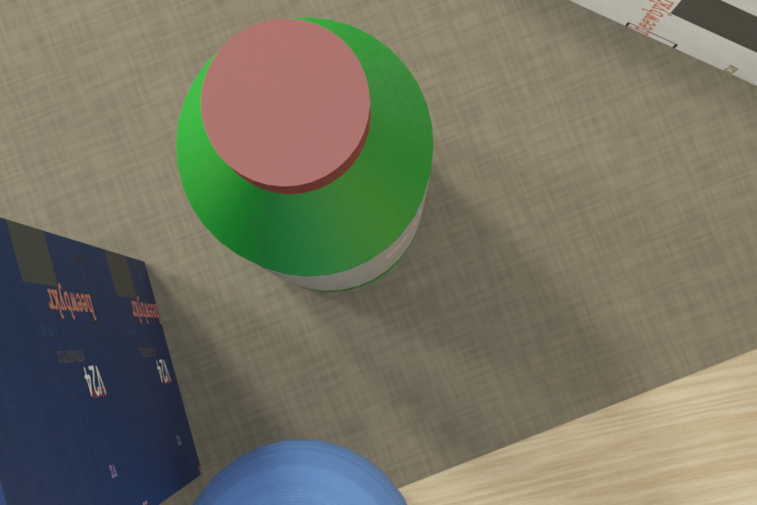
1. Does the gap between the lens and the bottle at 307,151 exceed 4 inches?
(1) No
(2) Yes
(2) Yes
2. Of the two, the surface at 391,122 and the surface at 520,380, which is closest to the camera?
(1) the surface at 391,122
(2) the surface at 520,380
(1) the surface at 391,122
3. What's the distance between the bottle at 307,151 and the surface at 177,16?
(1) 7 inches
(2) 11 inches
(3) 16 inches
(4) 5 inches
(1) 7 inches
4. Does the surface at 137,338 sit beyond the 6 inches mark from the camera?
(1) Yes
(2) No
(1) Yes
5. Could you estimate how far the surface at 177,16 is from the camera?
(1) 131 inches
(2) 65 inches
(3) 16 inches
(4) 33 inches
(3) 16 inches
